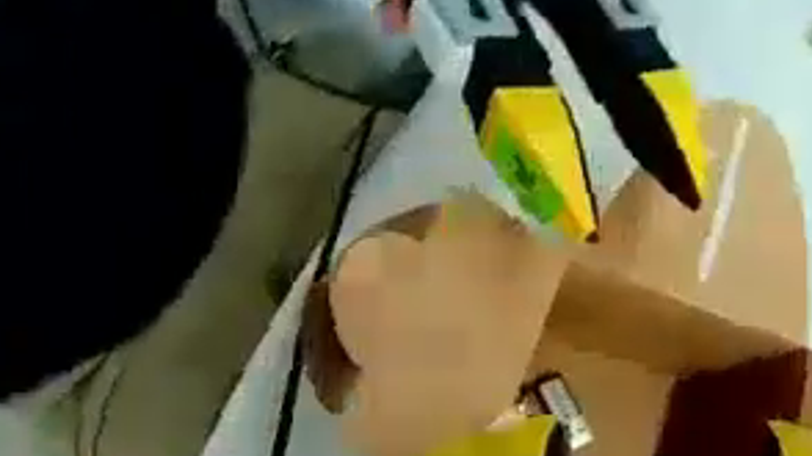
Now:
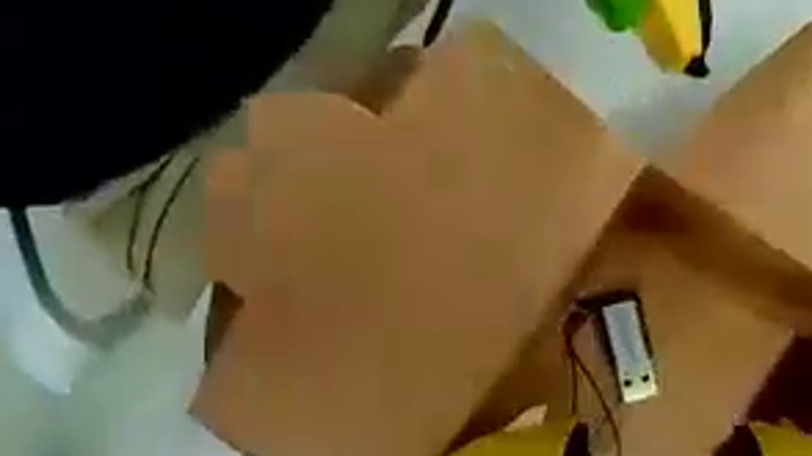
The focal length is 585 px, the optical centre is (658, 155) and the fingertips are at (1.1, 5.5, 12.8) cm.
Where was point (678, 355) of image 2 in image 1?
[598, 405]
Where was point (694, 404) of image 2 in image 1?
[622, 447]
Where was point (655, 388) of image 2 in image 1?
[589, 436]
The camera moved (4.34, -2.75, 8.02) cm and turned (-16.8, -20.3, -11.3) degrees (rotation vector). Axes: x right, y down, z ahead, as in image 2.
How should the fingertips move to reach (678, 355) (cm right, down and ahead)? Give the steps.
Match in image 1: (598, 405)
Lens distortion: too large to triangulate
Estimated depth ≈ 18.6 cm
Right of the camera ≈ 0.6 cm
Down from the camera ≈ 6.6 cm
From the fingertips = (right, down, depth) - fingertips = (0.6, 6.6, 18.6) - (1.1, 5.5, 12.8) = (-0.5, 1.1, 5.8) cm
Between the fingers? no
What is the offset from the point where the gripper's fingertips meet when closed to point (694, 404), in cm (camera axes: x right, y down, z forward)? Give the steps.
Match in image 1: (622, 447)
Lens distortion: large, but it has little effect on this depth
Corrected for the turn = (622, 447) rotated by (16.8, 20.3, 11.3) degrees = (790, 268)
Shift in y = 268 - 404 = -136 px
Pixels from centre = 268 - 155 = 113 px
Depth = (focal length · move down - pixels from centre · move ahead) / shift = (585 · (-2.75) - 113 · 8.02) / (-136) = (-1608.75 - 906.26) / (-136) = -2515.01 / (-136) = 18.5 cm
Right of the camera ≈ 1.2 cm
Down from the camera ≈ 8.5 cm
From the fingertips = (right, down, depth) - fingertips = (1.2, 8.5, 18.5) - (1.1, 5.5, 12.8) = (0.1, 3.0, 5.7) cm
Between the fingers? no
